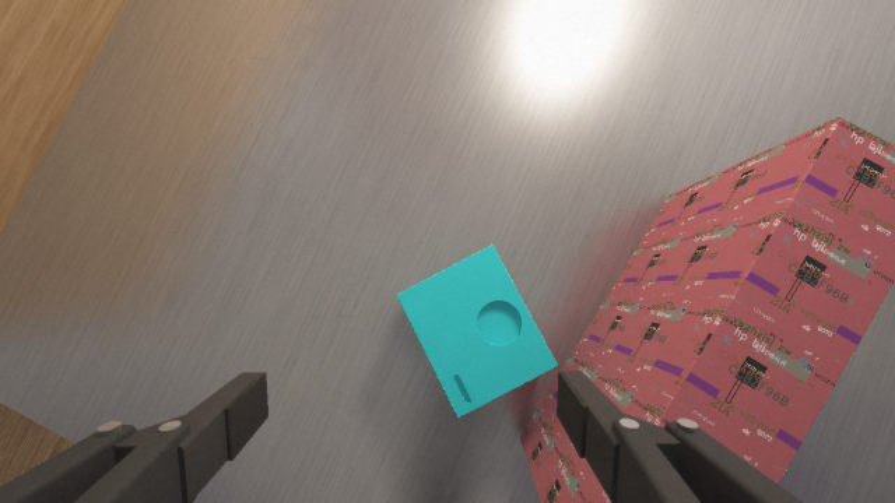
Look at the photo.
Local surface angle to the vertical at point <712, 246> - 0 degrees
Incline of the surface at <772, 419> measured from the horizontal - 0 degrees
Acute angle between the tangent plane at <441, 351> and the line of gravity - 90 degrees
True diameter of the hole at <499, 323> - 31 mm
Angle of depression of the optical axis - 84 degrees
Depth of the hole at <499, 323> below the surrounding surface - 5 mm
